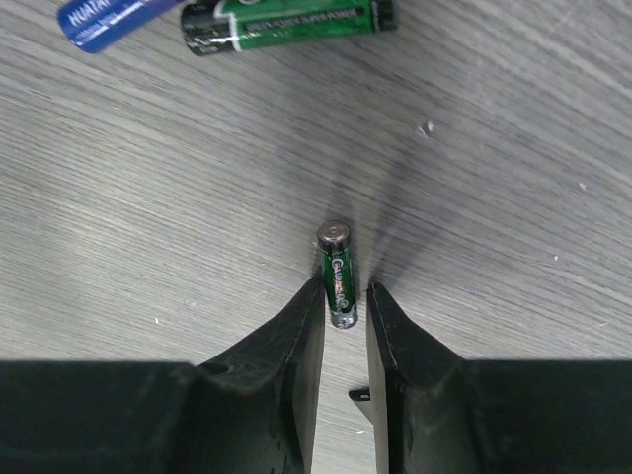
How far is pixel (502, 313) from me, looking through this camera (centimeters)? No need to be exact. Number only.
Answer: 15
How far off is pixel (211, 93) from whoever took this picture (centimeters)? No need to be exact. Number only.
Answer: 11
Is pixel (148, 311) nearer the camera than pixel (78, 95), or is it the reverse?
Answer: pixel (78, 95)
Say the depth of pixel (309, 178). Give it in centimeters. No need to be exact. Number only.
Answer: 12
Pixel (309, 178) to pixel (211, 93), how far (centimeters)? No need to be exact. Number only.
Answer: 3
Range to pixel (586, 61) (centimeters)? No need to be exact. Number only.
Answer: 9
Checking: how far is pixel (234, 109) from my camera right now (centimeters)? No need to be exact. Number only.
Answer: 11
